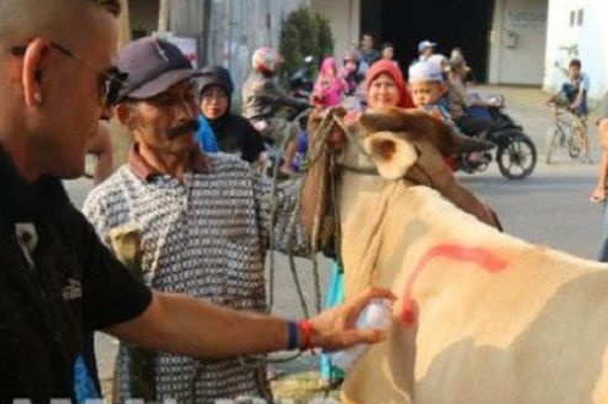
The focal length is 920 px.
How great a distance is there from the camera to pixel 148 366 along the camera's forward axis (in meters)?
2.96

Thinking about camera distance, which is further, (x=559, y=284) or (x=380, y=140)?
(x=380, y=140)

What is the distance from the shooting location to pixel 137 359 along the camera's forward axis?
296 cm

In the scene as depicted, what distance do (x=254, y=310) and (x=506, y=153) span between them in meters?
9.98

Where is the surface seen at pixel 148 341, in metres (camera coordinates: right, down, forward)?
(-0.36, 0.32, 2.14)

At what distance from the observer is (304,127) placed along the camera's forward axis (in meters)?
3.78

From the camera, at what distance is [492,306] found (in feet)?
8.15

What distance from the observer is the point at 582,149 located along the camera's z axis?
605 inches

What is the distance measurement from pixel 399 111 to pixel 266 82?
18.9 feet

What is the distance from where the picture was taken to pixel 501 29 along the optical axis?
92.0ft

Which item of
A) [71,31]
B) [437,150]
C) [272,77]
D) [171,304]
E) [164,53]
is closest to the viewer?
[71,31]

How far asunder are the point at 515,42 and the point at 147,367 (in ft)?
87.2

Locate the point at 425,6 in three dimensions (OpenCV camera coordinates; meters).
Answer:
(4.26, -6.84, 32.37)

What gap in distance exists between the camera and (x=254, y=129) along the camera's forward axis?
21.1 ft

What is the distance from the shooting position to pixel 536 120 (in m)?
20.1

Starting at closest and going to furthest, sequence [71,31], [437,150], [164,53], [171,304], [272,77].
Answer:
1. [71,31]
2. [171,304]
3. [164,53]
4. [437,150]
5. [272,77]

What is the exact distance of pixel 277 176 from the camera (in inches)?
127

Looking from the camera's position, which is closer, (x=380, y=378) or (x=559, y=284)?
(x=559, y=284)

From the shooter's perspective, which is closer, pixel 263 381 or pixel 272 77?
pixel 263 381

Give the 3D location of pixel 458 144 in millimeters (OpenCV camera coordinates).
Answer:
(568, -211, 3379)

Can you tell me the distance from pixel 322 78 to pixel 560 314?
1134cm

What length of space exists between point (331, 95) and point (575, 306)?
9.09 metres

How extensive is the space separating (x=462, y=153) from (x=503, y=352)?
1.27 m
